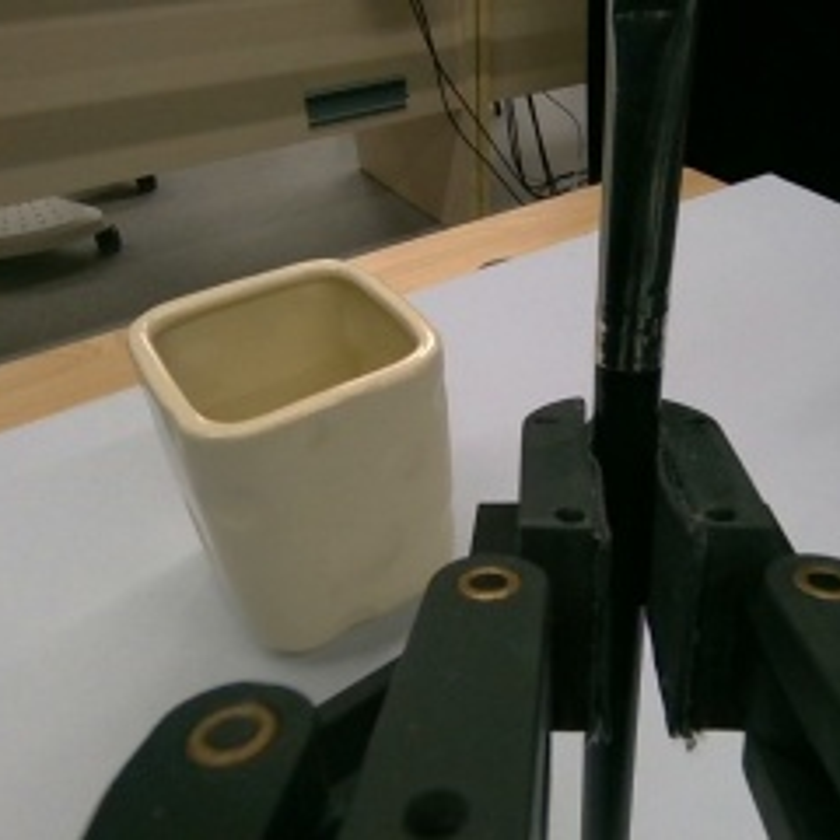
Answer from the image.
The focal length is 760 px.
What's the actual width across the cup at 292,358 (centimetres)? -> about 8.1 centimetres
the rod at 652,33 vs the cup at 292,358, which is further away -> the cup
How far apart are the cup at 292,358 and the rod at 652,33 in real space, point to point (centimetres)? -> about 23.1 centimetres
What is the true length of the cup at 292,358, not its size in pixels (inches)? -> about 4.8 inches
